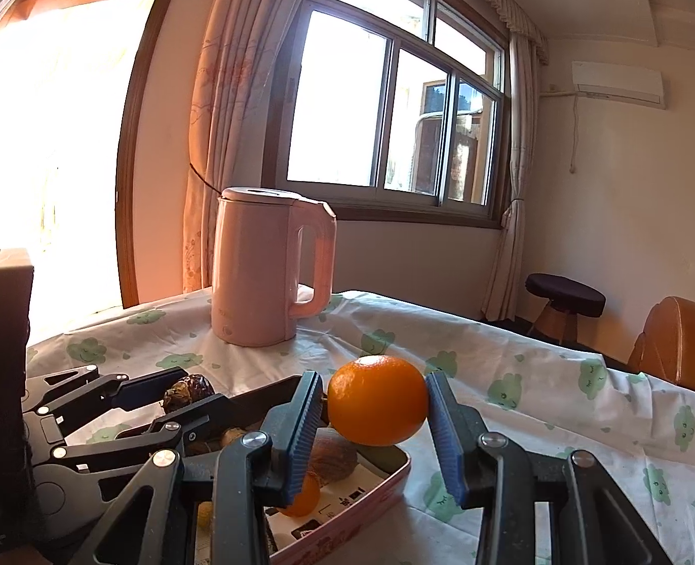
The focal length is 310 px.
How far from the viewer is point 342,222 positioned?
1.356 m

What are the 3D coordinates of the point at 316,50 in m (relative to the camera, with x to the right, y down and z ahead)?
(-0.158, -1.038, 1.106)

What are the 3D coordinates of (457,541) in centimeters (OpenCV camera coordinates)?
(7.8, 19.2, 16.0)

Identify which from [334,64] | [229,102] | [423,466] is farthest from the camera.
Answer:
[334,64]

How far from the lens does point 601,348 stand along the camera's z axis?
1718mm

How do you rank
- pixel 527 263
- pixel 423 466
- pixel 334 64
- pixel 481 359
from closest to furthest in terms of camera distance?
pixel 423 466
pixel 481 359
pixel 334 64
pixel 527 263

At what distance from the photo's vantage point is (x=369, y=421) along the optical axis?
0.319ft

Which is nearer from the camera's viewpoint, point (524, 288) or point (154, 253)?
point (154, 253)

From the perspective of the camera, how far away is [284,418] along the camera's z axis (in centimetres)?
8.4

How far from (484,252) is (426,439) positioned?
2056mm

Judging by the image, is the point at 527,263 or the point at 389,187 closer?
the point at 389,187

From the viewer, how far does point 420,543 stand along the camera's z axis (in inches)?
6.35

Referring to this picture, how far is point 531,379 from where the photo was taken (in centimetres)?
32.5

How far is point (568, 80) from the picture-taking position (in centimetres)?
163.6

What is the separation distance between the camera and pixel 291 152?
47.75 inches

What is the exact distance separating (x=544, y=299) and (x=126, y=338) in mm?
2410

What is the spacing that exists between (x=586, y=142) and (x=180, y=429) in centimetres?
270.9

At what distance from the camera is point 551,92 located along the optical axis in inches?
70.20

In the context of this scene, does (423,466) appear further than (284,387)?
No

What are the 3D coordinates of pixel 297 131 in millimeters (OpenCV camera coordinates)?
(-219, -638, 1199)

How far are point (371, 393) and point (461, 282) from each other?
6.761 feet

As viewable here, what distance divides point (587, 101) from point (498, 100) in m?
0.791

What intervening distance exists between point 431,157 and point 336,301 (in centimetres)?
153.3
